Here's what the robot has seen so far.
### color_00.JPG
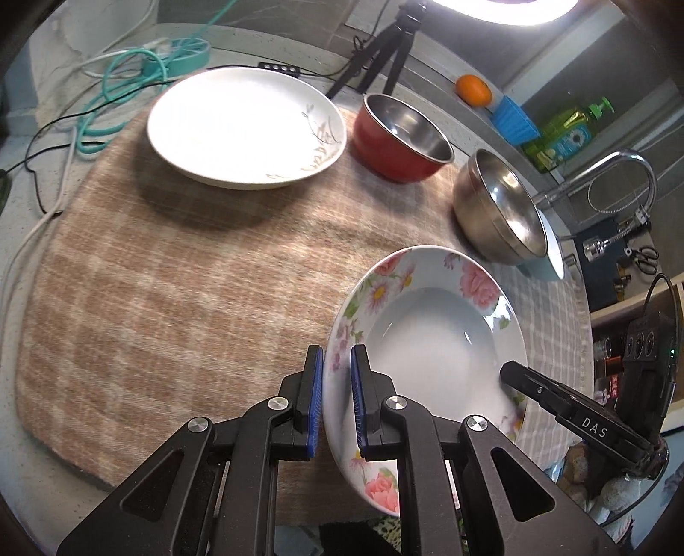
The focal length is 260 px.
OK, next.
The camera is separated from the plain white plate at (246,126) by 0.211m.
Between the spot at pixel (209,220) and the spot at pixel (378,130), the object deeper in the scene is the spot at pixel (378,130).
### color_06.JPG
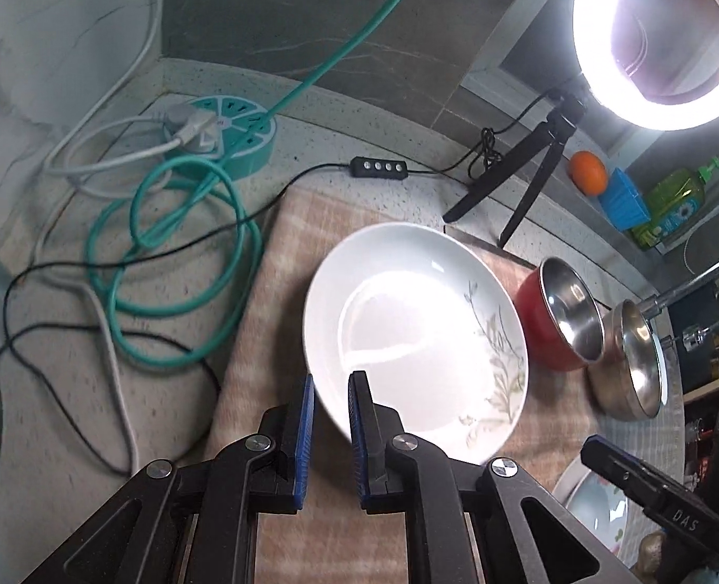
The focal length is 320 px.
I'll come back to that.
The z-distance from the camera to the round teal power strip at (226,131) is 0.265m.
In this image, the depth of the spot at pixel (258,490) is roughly 0.064m.
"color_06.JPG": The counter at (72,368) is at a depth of 0.157m.
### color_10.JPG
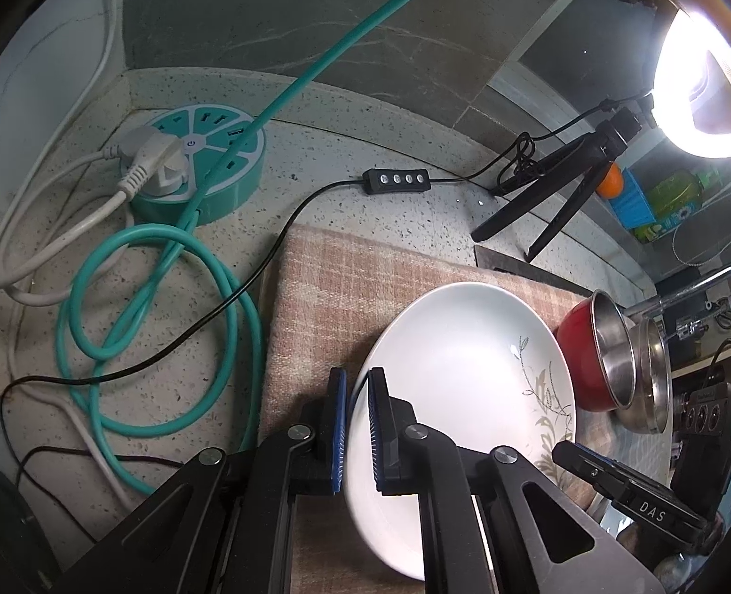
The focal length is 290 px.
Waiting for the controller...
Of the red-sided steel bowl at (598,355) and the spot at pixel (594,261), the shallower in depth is the red-sided steel bowl at (598,355).
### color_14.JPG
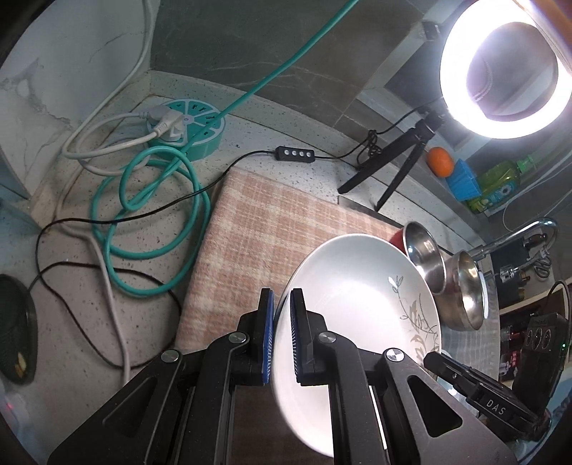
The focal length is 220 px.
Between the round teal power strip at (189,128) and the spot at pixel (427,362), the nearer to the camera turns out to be the spot at pixel (427,362).
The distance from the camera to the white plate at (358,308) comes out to 0.175m.
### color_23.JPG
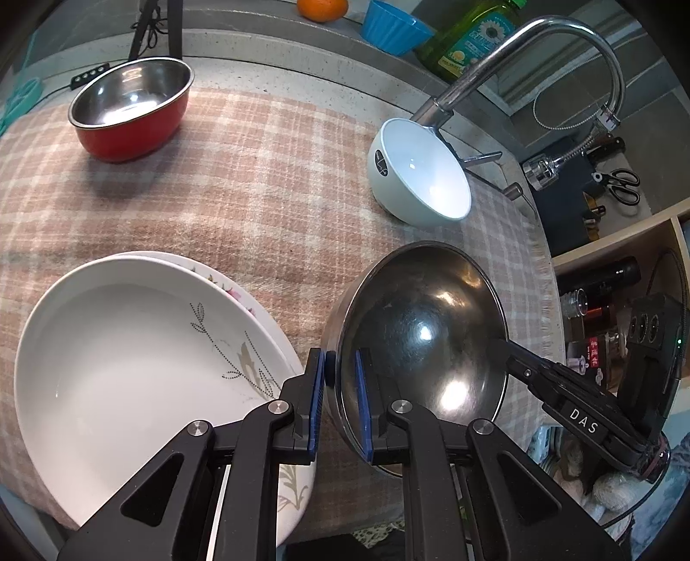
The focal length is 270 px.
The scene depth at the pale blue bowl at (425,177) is 0.242m.
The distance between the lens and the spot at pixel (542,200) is 0.450m.
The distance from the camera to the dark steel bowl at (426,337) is 0.174m.
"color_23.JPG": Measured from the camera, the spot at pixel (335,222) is 0.218m away.
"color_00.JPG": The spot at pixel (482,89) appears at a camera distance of 0.328m.
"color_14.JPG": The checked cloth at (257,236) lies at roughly 0.226m from the camera.
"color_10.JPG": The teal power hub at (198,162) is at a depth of 0.160m.
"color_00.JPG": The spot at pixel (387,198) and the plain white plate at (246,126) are 0.159m apart.
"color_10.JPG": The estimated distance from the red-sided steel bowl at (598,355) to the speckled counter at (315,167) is 0.275m.
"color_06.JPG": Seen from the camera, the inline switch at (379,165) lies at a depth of 0.340m.
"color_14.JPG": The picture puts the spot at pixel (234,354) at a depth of 0.072m.
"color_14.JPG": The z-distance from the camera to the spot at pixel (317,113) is 0.333m.
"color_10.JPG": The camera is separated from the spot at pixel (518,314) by 0.178m.
